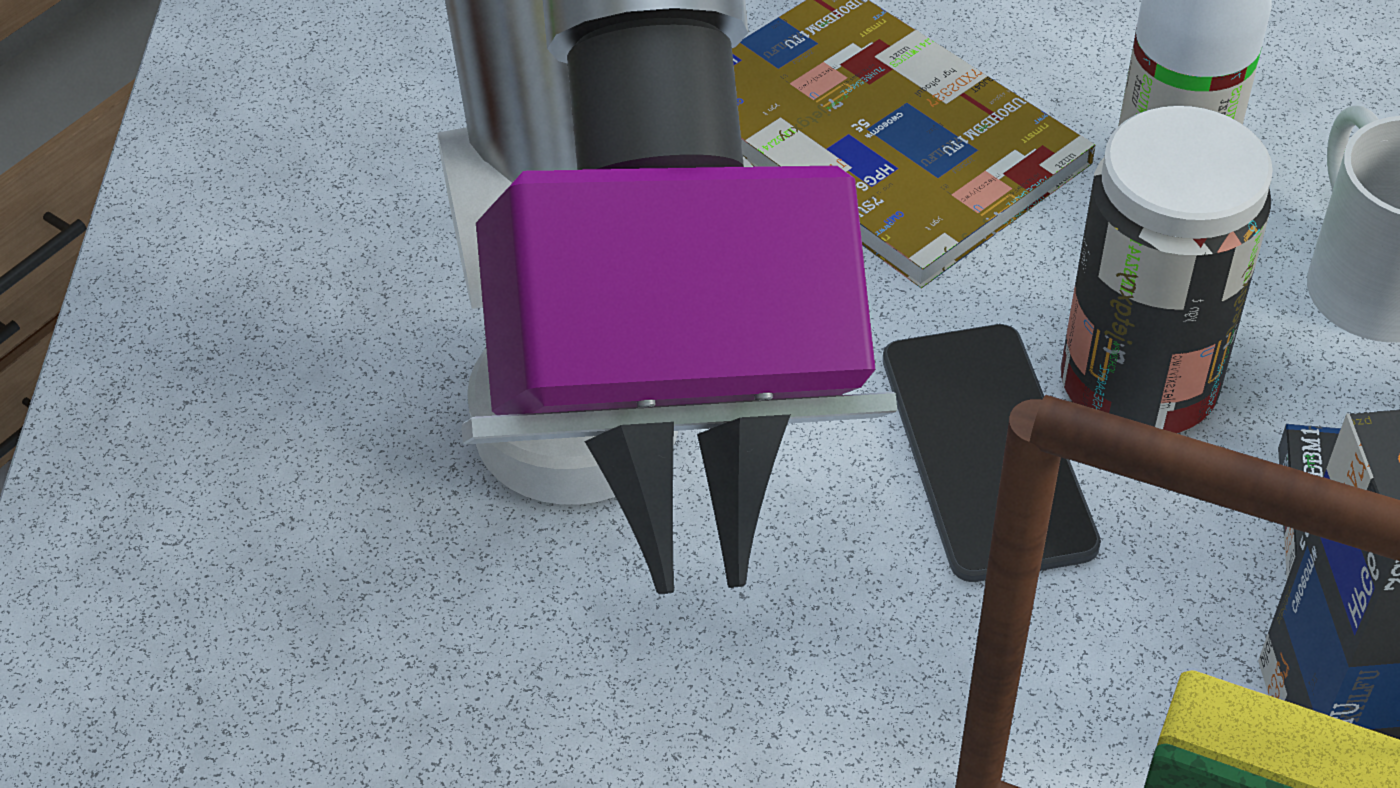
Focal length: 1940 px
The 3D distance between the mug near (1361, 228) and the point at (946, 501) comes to 0.239 m.
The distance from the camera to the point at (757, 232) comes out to 0.534 m.
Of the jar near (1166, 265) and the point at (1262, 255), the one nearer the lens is the jar near (1166, 265).
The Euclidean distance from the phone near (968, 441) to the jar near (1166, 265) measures 0.137 m.
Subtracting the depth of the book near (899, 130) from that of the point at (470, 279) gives -0.253 m.
